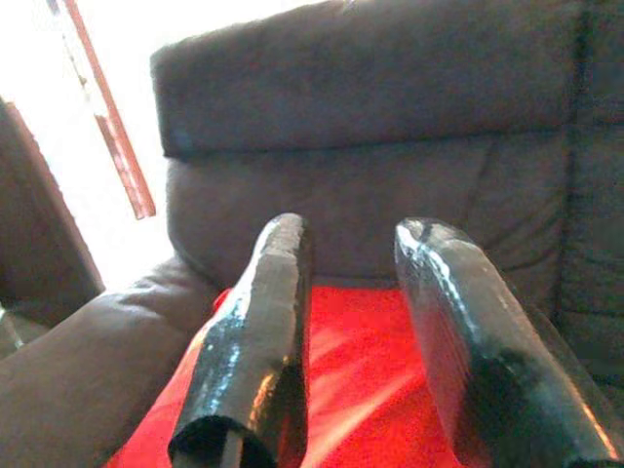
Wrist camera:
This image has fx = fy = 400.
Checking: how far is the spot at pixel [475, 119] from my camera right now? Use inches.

Its depth is about 18.0 in.

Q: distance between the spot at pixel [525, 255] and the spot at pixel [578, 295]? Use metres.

Roughly 0.072 m.

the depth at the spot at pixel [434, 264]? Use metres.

0.071 m from the camera.

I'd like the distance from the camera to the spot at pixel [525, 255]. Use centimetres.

Roughly 45.5 cm from the viewpoint.

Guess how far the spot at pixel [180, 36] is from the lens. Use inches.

24.6 in, roughly.

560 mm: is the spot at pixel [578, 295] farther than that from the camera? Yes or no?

no

